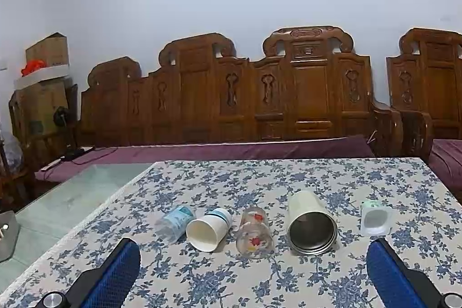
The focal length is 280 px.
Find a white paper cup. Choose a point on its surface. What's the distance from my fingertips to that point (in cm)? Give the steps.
Where the fingertips would meet: pixel (255, 241), depth ≈ 12.9 cm
White paper cup: pixel (205, 231), depth ≈ 51.9 cm
Forward = object depth − fingertip depth = 51.9 − 12.9 = 39.0 cm
Right of the fingertips ≈ -9.2 cm
Down from the fingertips ≈ 9.3 cm
Total distance = √(forward² + right² + down²) = √(39.0² + (-9.2)² + 9.3²) = 41.1 cm
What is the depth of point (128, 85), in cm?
180.6
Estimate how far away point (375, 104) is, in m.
1.269
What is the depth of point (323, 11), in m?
1.416
